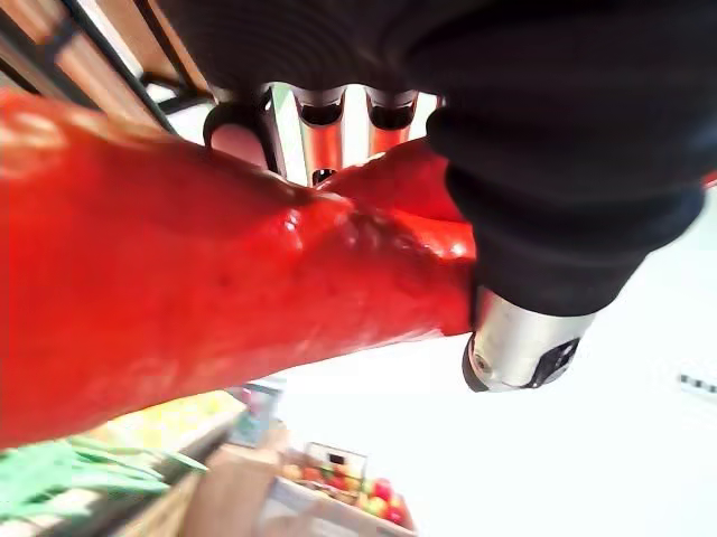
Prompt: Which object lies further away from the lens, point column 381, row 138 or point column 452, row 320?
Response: point column 381, row 138

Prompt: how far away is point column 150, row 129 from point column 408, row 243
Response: 5.7 cm

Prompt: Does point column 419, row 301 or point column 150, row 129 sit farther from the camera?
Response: point column 419, row 301

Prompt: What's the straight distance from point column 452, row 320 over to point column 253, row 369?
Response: 5.4 cm

